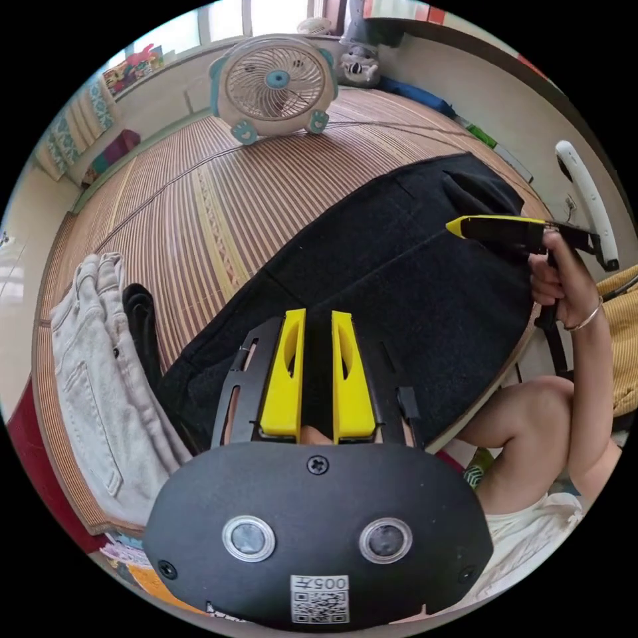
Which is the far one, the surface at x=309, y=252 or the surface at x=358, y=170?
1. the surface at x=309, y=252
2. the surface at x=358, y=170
2
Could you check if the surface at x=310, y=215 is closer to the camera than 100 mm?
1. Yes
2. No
2
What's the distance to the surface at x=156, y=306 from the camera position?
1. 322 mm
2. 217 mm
2
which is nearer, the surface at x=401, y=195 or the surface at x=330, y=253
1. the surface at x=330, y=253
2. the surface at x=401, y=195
1
